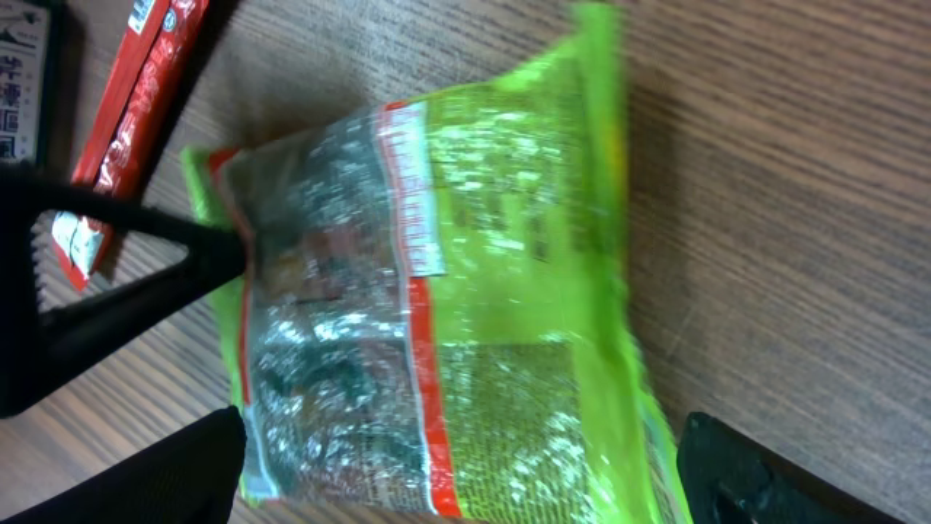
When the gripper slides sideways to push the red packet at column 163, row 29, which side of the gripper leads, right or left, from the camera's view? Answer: left
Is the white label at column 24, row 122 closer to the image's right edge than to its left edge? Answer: no
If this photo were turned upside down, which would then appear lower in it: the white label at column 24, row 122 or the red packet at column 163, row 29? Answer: the red packet
